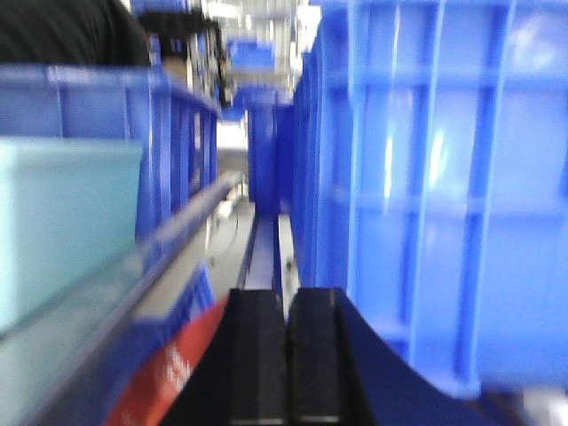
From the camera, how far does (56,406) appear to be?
0.18 meters

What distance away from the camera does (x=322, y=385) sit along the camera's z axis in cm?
7.8

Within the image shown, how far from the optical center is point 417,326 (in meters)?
0.20

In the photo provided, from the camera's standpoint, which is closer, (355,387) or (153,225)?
(355,387)

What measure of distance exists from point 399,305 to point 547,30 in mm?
140

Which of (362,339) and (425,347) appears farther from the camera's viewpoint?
(425,347)

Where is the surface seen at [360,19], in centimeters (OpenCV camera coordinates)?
(3.1, -7.2, 17.7)

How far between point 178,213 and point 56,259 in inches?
9.05

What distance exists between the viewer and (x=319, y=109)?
232 mm

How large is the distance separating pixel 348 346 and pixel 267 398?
0.02 meters

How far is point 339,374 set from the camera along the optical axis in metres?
0.08

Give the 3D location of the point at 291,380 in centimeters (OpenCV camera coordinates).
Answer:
(0.1, 3.2, 7.8)

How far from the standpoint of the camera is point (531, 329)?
0.22 m

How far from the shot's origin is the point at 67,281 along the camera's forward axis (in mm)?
305

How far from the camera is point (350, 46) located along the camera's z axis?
0.576 feet

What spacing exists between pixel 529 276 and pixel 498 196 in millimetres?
47

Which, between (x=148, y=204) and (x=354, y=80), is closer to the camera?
(x=354, y=80)
